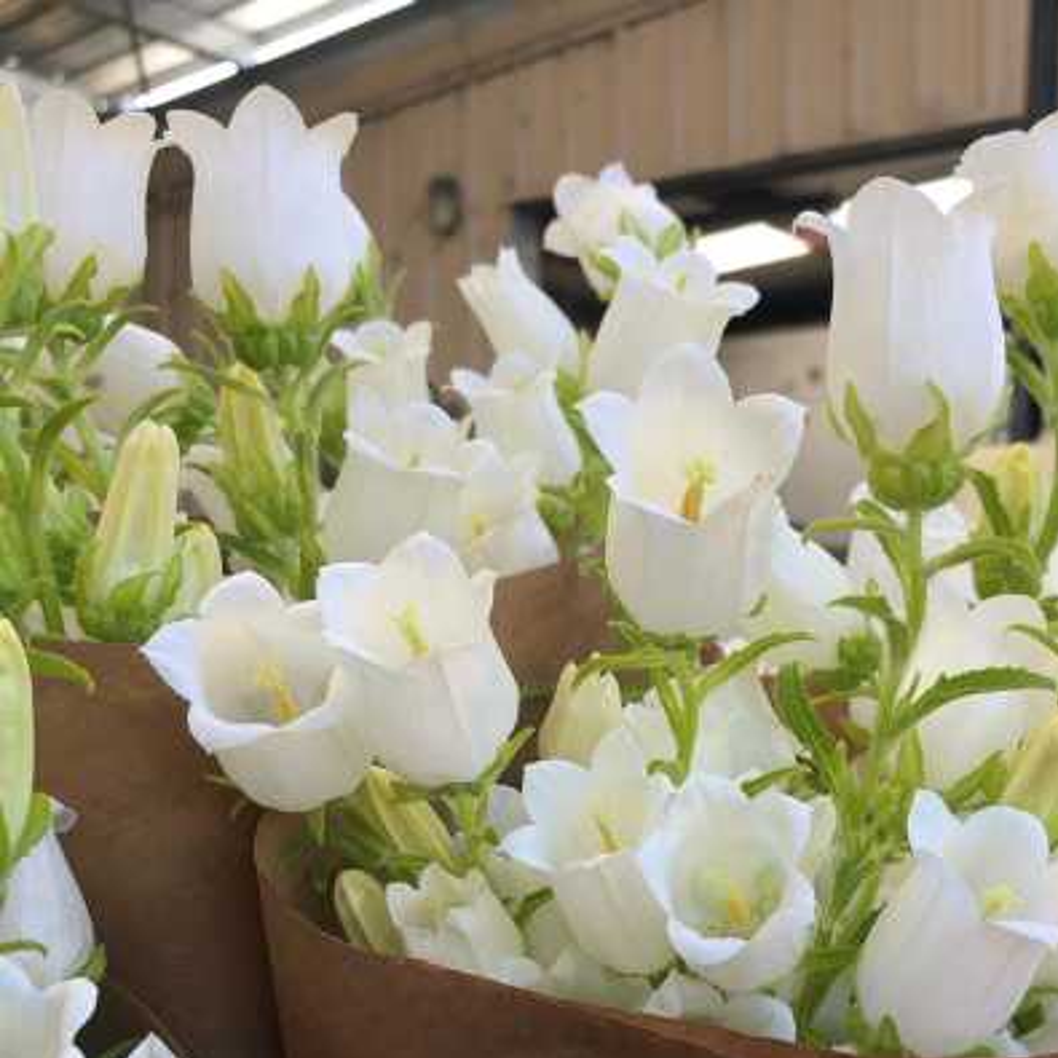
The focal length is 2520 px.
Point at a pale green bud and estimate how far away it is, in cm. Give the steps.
Pixel: (135, 512)
Edges: (105, 601), (162, 427)
Apparent size = sqrt((162 - 105)**2 + (601 - 427)**2) = 183 px
Physical size ~ 3.7 cm
Distance from the camera = focal length * physical size / apparent size = 2520 * 3.7 / 183 = 51.0 cm
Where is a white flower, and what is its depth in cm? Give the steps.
Pixel: (692, 494)
Edges: (689, 633), (695, 349)
Apparent size = sqrt((695 - 689)**2 + (633 - 349)**2) = 284 px
Physical size ~ 5.4 cm
Distance from the camera = focal length * physical size / apparent size = 2520 * 5.4 / 284 = 47.9 cm
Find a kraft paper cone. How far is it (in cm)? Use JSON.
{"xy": [172, 890], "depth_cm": 50.7}
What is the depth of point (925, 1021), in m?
0.448
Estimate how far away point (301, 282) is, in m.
0.552
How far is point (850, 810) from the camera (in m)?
0.467
